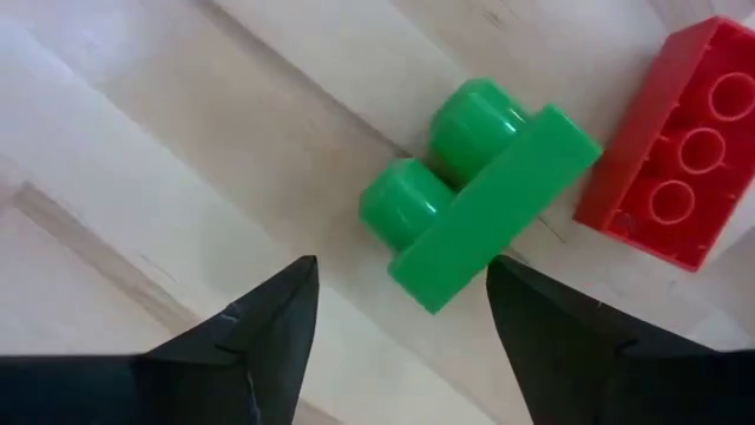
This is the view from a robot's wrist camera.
Horizontal direction for moving the red block at [673, 177] to the green block at [479, 194]? (left/right)
left
To move toward the red block at [673, 177], should the gripper go up or down in the image?
up
Down or up in the image: which way moves the gripper away from the green block at [479, 194]?
down
